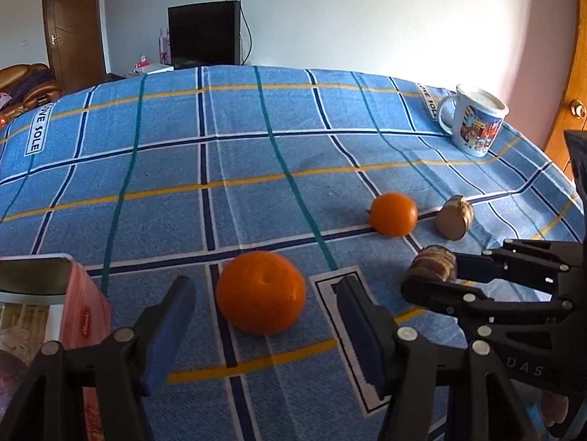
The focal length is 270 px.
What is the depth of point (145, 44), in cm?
227.7
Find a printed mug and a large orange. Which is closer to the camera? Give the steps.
Printed mug: at (473, 125), depth ≈ 30.9 cm
Large orange: at (259, 292), depth ≈ 12.7 cm
Depths: 12.7 < 30.9
Closer: large orange
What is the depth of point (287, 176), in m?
0.252
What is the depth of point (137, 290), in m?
0.156
